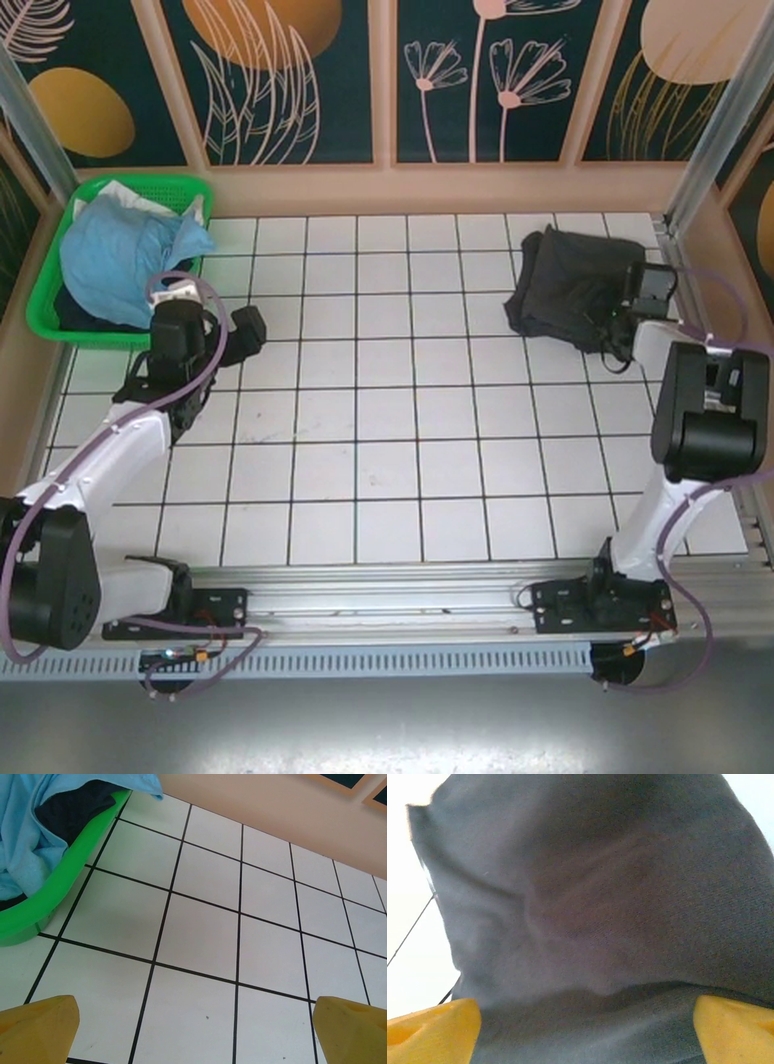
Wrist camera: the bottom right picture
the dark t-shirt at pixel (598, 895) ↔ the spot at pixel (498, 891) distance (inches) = 4
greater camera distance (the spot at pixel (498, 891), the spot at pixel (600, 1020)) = spot at pixel (498, 891)
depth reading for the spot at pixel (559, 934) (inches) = 6
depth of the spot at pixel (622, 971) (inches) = 5
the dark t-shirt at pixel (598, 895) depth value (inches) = 6
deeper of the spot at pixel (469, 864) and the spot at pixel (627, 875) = spot at pixel (469, 864)
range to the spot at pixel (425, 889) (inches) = 10
